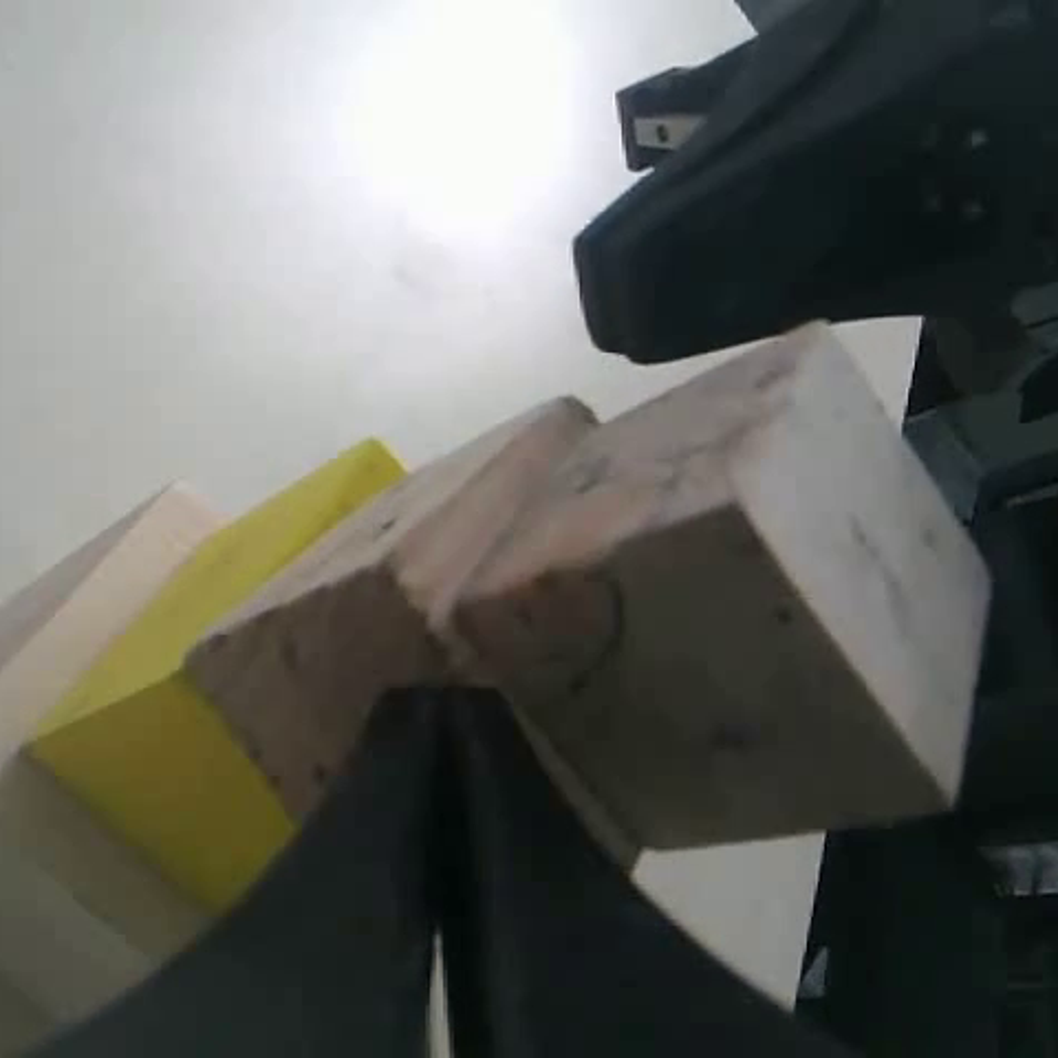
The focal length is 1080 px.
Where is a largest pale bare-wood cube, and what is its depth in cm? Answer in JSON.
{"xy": [730, 611], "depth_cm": 10.0}
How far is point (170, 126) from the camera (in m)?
0.371
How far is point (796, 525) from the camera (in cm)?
10.1
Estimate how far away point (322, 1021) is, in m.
0.060
